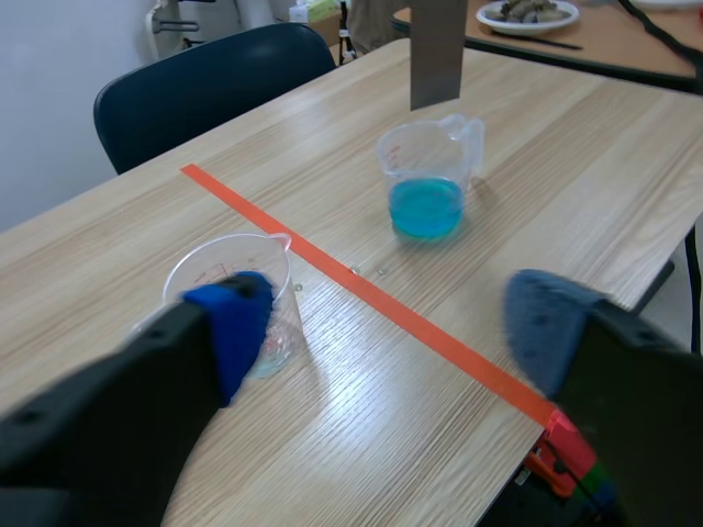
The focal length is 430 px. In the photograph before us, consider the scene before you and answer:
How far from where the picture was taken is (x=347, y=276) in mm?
416

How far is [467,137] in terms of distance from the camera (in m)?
0.409

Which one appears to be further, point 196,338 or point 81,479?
point 196,338

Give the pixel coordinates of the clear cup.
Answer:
(220, 259)

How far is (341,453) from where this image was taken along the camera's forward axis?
0.305m

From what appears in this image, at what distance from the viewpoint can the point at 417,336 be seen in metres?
0.360

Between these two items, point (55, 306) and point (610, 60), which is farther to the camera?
point (610, 60)

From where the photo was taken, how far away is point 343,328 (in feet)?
1.235

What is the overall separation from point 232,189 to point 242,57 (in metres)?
0.327

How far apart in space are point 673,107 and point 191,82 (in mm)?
707

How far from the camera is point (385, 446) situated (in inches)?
12.03

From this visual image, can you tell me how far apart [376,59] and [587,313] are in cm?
79.0

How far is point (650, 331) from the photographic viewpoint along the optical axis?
0.282 ft

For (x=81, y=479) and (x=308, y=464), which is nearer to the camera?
(x=81, y=479)

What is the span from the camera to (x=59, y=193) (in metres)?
1.318

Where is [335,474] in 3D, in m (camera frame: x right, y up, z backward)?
(-0.013, -0.140, -0.297)

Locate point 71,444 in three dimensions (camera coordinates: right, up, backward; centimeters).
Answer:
(-4.2, -2.5, -6.3)

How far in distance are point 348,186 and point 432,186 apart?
147mm
